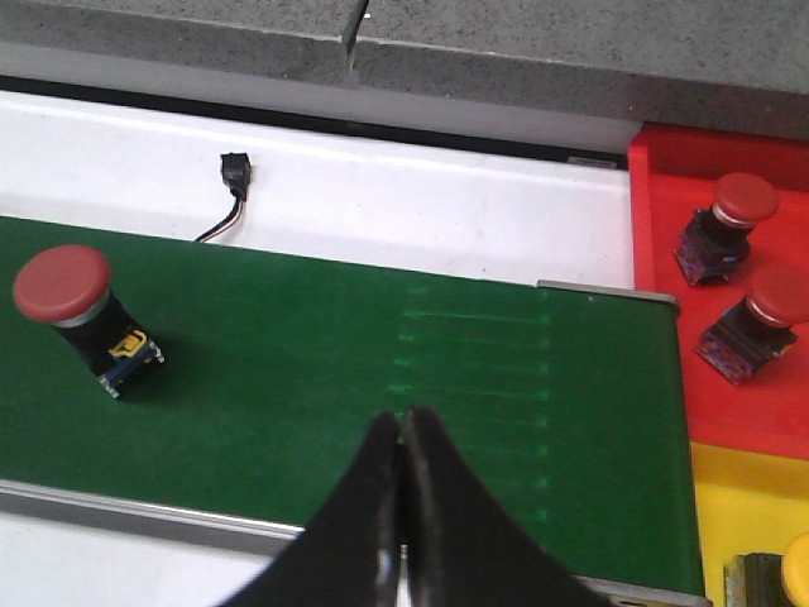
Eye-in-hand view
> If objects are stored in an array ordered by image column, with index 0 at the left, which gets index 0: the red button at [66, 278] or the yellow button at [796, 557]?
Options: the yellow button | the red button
the red button
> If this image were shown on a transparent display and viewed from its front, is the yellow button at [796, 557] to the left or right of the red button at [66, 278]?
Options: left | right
right
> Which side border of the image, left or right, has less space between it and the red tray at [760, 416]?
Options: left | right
right
